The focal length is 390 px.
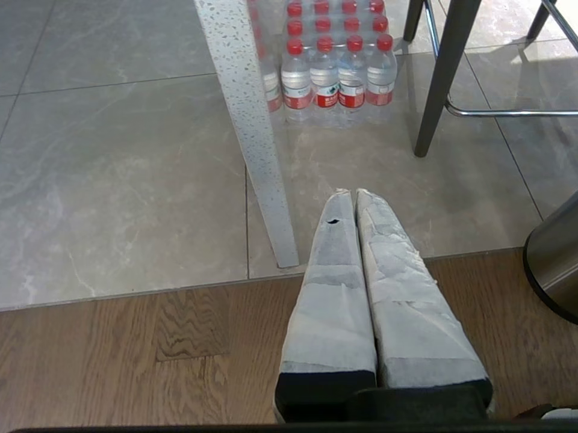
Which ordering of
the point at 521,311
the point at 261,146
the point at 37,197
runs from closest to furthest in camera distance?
the point at 261,146, the point at 521,311, the point at 37,197

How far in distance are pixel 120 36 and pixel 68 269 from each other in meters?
0.755

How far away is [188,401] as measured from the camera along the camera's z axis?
0.660 m

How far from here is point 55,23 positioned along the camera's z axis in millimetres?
1269

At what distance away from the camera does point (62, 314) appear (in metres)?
0.762

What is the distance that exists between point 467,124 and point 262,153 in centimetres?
65.7

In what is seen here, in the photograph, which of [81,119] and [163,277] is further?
[81,119]

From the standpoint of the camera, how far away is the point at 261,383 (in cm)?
66.1

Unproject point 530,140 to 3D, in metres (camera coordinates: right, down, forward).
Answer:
(0.563, -0.178, 0.877)

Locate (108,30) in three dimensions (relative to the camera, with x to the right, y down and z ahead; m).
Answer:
(-0.539, -0.558, 1.229)

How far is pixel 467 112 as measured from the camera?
2.413ft

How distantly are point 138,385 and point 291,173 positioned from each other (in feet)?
1.658

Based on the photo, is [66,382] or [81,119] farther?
[81,119]

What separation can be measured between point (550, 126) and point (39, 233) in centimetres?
117.2

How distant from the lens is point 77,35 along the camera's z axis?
1230mm

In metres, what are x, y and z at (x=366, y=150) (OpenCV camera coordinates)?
(0.180, -0.153, 0.904)

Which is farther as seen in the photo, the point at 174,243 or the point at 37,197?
the point at 37,197

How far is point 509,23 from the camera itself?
1.105m

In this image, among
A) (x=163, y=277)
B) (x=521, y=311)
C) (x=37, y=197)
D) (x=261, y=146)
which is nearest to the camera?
(x=261, y=146)

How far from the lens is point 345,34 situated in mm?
814

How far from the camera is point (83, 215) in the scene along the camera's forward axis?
876 millimetres

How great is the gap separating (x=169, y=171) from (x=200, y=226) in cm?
17.5

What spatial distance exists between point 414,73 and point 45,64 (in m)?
1.028
